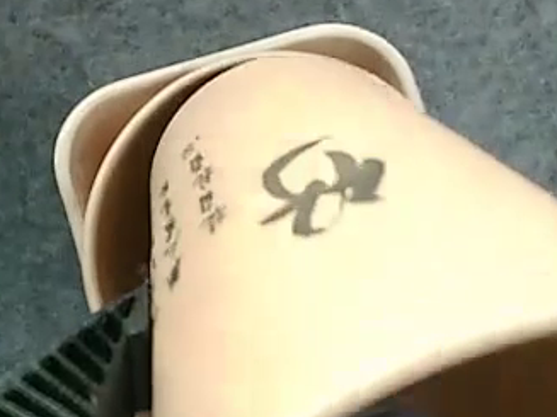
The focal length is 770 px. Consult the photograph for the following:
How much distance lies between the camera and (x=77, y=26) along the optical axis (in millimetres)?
322

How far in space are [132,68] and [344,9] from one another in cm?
9.2

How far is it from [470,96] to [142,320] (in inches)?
8.76

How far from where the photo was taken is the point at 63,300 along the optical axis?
29.5 cm

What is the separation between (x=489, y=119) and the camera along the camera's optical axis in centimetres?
31.3

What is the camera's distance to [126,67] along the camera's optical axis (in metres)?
0.32

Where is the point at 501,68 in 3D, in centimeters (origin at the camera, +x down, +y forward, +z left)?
(-5.6, 31.8, -8.8)

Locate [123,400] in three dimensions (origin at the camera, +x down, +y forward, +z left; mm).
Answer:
(29, 114, 23)

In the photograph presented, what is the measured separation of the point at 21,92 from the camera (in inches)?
12.42

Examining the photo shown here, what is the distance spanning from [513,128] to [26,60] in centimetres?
20.1

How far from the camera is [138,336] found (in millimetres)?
122

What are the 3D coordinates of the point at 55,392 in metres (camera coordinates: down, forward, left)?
(0.025, 0.103, 0.030)

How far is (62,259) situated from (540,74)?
20.4 cm

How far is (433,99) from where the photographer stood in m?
0.32

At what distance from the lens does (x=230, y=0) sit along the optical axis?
324 mm

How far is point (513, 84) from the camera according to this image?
31.6 centimetres
